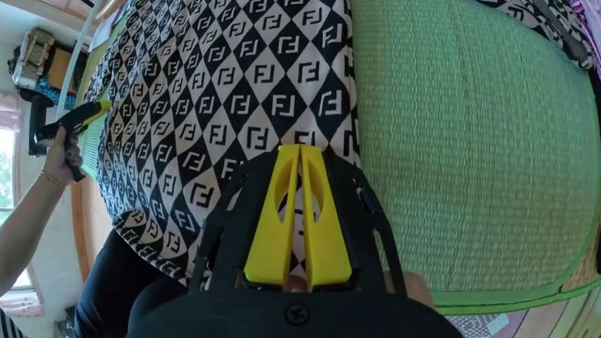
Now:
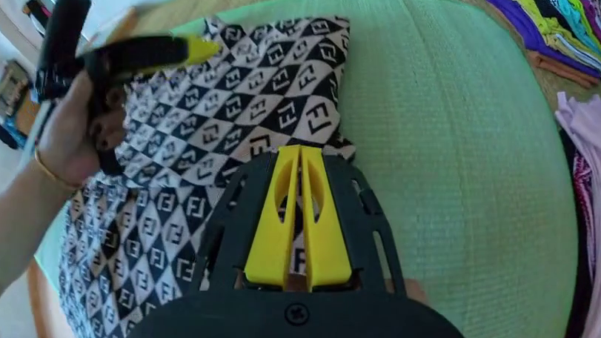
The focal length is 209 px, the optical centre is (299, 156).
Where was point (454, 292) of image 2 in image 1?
[454, 44]
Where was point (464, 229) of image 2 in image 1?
out of view
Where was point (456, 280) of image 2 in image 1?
[453, 35]
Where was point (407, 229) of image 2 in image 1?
out of view
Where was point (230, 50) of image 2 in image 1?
out of view
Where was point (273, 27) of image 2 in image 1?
out of view
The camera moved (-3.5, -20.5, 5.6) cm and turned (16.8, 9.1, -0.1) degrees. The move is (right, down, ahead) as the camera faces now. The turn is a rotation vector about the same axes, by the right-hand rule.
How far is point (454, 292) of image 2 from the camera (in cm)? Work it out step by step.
In image 1: (454, 44)
Lens distortion: too large to triangulate
Depth ≈ 15.8 cm
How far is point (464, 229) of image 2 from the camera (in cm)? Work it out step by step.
In image 1: out of view, so can't triangulate
Depth ≈ 18.1 cm
